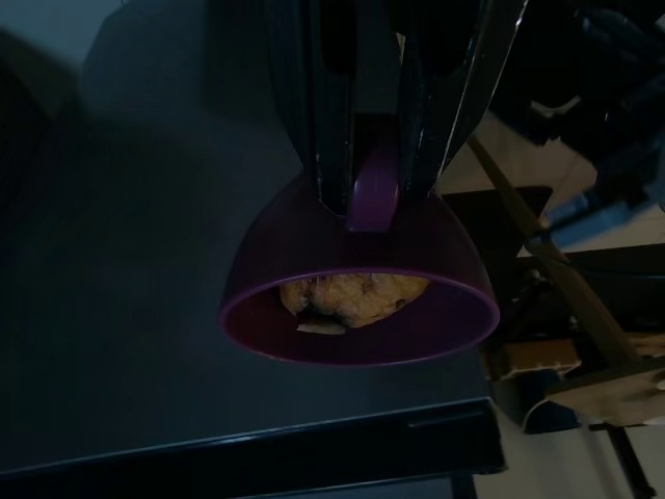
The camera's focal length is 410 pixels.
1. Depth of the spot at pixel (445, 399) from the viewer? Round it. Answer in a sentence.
From the viewpoint of this photo, the spot at pixel (445, 399) is 27 cm away.
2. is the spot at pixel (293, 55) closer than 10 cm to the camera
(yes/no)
yes
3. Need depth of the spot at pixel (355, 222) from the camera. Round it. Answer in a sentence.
From where the picture was taken, the spot at pixel (355, 222) is about 9 cm away.
